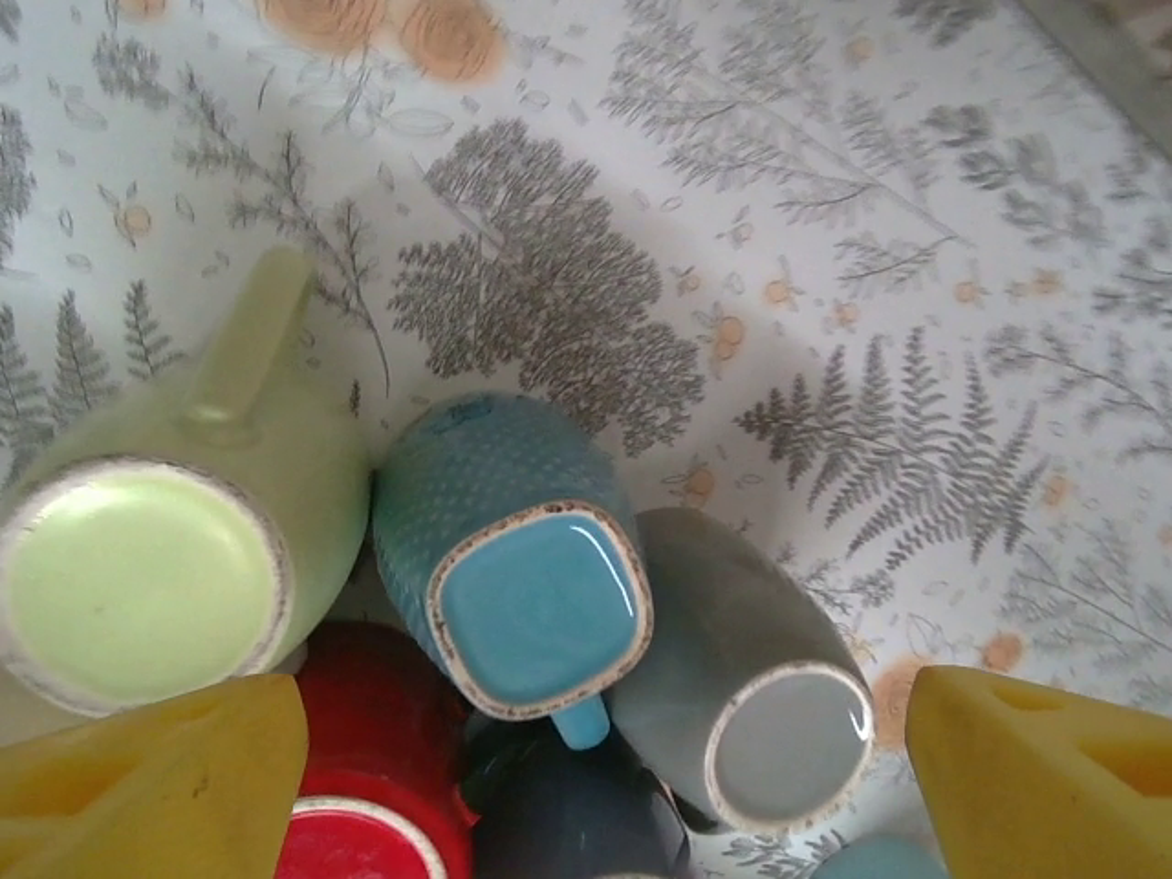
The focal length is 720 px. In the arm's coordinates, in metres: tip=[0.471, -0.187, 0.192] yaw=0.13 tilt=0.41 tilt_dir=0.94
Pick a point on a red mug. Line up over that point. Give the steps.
Red mug: pixel (358, 806)
Going straight down, the gripper lands at: (513, 547)
Error right in the image: about -0.038 m
Error up in the image: about -0.071 m
Image right, in the arm's axes = (cos(yaw), sin(yaw)) = (cos(0.13), sin(0.13)) = (0.992, 0.130)
Image up, in the arm's axes = (-sin(yaw), cos(yaw)) = (-0.130, 0.992)
Move = error right * image right + error up * image up = -0.038 * (0.992, 0.130) + (-0.071) * (-0.130, 0.992) = (-0.028, -0.075) m
Goal = tip + move = (0.471, -0.187) + (-0.028, -0.075) = (0.443, -0.262) m
Length of the move = sqrt((-0.028)^2 + (-0.075)^2) = 0.080 m
Lined up before moving (within 0.02 m)? 0.080 >= 0.02, so no
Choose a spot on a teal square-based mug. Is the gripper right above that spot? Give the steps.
Teal square-based mug: pixel (541, 607)
Going straight down, the gripper lands at: (513, 547)
Error right in the image: about 0.006 m
Error up in the image: about -0.015 m
Image right, in the arm's axes = (cos(yaw), sin(yaw)) = (cos(0.13), sin(0.13)) = (0.992, 0.130)
Image up, in the arm's axes = (-sin(yaw), cos(yaw)) = (-0.130, 0.992)
Move = error right * image right + error up * image up = 0.006 * (0.992, 0.130) + (-0.015) * (-0.130, 0.992) = (0.008, -0.014) m
Goal = tip + move = (0.471, -0.187) + (0.008, -0.014) = (0.479, -0.201) m
Length of the move = sqrt(0.008^2 + (-0.014)^2) = 0.016 m
Lined up (within 0.02 m)? 0.016 < 0.02, so yes
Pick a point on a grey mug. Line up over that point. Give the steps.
Grey mug: pixel (779, 724)
Going straight down, the gripper lands at: (513, 547)
Error right in the image: about 0.069 m
Error up in the image: about -0.056 m
Image right, in the arm's axes = (cos(yaw), sin(yaw)) = (cos(0.13), sin(0.13)) = (0.992, 0.130)
Image up, in the arm's axes = (-sin(yaw), cos(yaw)) = (-0.130, 0.992)
Move = error right * image right + error up * image up = 0.069 * (0.992, 0.130) + (-0.056) * (-0.130, 0.992) = (0.076, -0.047) m
Goal = tip + move = (0.471, -0.187) + (0.076, -0.047) = (0.547, -0.234) m
Length of the move = sqrt(0.076^2 + (-0.047)^2) = 0.089 m
Lined up before moving (within 0.02 m)? 0.089 >= 0.02, so no
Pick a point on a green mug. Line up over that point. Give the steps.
Green mug: pixel (149, 570)
Going straight down, the gripper lands at: (513, 547)
Error right in the image: about -0.073 m
Error up in the image: about 0.002 m
Image right, in the arm's axes = (cos(yaw), sin(yaw)) = (cos(0.13), sin(0.13)) = (0.992, 0.130)
Image up, in the arm's axes = (-sin(yaw), cos(yaw)) = (-0.130, 0.992)
Move = error right * image right + error up * image up = -0.073 * (0.992, 0.130) + 0.002 * (-0.130, 0.992) = (-0.073, -0.008) m
Goal = tip + move = (0.471, -0.187) + (-0.073, -0.008) = (0.398, -0.195) m
Length of the move = sqrt((-0.073)^2 + (-0.008)^2) = 0.073 m
Lined up before moving (within 0.02 m)? 0.073 >= 0.02, so no
